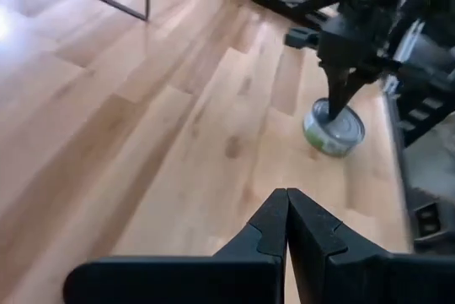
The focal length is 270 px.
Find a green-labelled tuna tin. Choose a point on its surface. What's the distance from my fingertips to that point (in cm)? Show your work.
Where the fingertips would meet: at (289, 202), depth ≈ 11.0 cm
Green-labelled tuna tin: at (334, 136), depth ≈ 37.2 cm
Ahead = object depth - fingertip depth = 37.2 - 11.0 = 26.2 cm
Right of the fingertips ≈ 8.5 cm
Down from the fingertips ≈ -4.3 cm
Distance = √(ahead² + right² + down²) = √(26.2² + 8.5² + (-4.3)²) = 27.9 cm
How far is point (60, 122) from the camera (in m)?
0.268
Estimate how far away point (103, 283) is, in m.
0.035
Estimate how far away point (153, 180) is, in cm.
27.1
